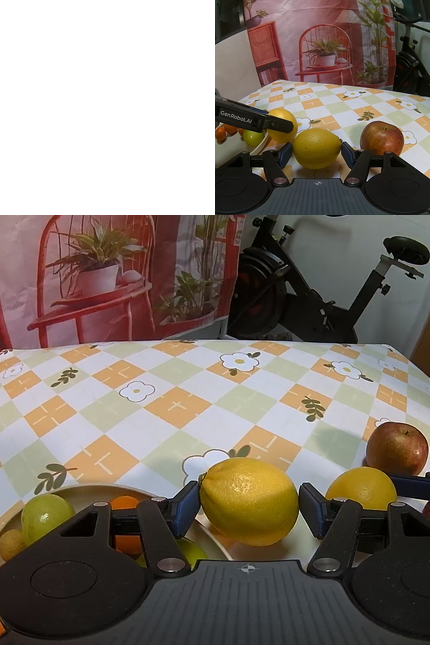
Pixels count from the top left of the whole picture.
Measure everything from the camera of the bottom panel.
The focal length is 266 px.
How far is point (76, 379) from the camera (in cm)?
29.7
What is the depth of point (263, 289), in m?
1.179
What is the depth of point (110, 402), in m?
0.275
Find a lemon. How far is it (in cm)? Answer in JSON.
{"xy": [249, 500], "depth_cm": 13.0}
